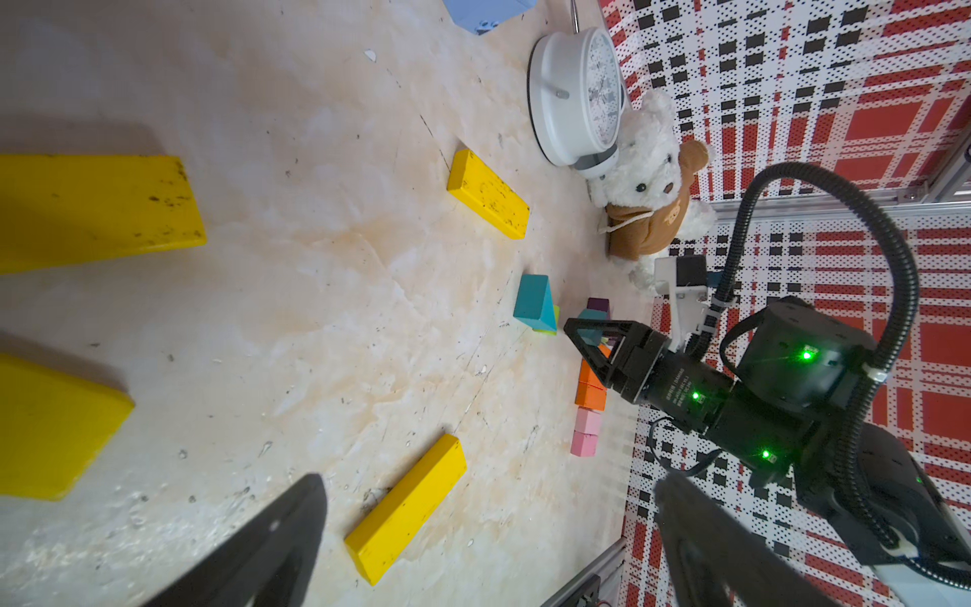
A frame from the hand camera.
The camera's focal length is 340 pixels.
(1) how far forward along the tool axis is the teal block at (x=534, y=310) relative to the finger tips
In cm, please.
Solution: About 21.7 centimeters, forward only.
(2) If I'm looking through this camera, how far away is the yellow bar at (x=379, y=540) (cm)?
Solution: That's 20.4 centimeters.
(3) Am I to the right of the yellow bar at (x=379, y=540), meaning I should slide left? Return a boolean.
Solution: True
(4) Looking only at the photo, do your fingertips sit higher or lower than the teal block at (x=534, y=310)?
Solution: The fingertips are lower in the photo.
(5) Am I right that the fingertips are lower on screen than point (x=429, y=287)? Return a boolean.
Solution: True.
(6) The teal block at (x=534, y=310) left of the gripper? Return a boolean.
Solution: False
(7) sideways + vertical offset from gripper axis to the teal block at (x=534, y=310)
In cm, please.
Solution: Move 4.1 centimeters right and 6.3 centimeters down.
